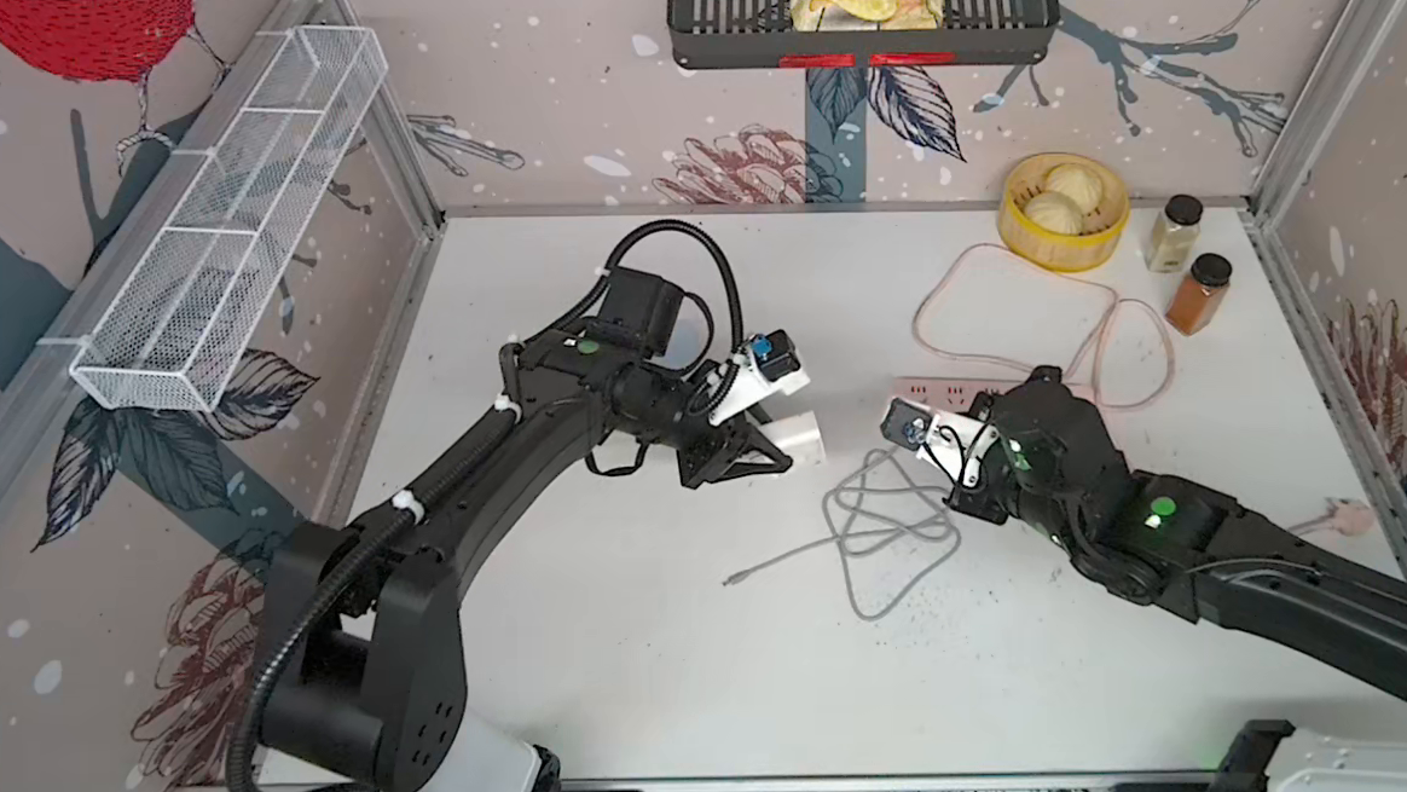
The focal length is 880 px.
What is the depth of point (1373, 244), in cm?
108.8
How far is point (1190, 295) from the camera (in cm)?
104.5
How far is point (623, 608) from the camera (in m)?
0.888
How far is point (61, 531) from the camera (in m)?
0.670
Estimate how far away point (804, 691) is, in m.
0.827
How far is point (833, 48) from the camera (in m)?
0.900
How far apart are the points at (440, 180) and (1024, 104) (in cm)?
81.8
